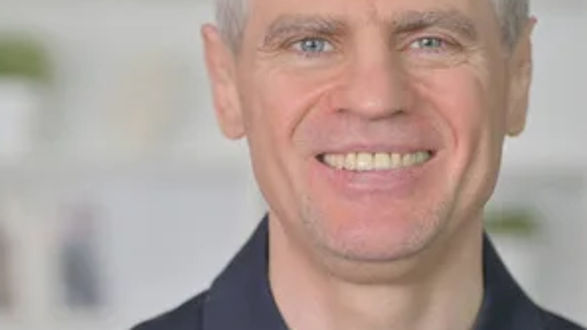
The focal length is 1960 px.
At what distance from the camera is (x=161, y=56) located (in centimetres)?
430

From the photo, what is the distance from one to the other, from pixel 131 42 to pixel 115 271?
515 mm

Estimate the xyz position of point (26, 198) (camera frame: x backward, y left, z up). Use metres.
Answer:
(-4.41, 0.60, -0.08)

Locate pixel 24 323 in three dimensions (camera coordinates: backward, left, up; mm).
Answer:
(-4218, 577, -340)

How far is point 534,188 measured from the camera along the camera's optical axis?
4382mm

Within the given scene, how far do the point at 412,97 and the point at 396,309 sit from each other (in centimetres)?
19

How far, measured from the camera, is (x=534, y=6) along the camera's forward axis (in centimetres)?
436

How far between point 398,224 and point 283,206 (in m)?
0.11

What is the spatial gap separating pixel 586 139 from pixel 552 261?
285mm

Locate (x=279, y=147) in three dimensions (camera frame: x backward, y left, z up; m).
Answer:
(-1.64, 0.01, 0.01)

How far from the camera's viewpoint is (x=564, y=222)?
4.41 m

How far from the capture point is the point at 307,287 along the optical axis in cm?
171

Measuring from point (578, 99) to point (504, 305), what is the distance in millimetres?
2678

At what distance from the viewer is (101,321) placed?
4179 millimetres

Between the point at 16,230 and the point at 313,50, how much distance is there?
2.70m

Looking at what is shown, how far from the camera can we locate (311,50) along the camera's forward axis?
5.32ft

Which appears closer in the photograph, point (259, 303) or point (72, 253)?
point (259, 303)

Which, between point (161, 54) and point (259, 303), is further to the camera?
point (161, 54)

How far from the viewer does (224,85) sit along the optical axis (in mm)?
1761

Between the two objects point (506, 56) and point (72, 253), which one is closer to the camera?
point (506, 56)

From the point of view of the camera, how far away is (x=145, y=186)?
442 centimetres
